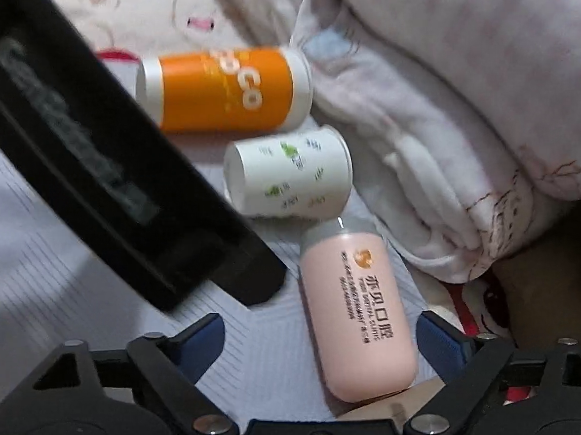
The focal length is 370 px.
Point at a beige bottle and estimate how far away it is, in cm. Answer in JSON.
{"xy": [360, 325], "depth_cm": 21.0}
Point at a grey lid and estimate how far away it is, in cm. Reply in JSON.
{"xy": [343, 225], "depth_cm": 24.1}
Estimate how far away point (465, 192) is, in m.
0.283
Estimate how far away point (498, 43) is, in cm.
23.1
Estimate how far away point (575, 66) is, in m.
0.195
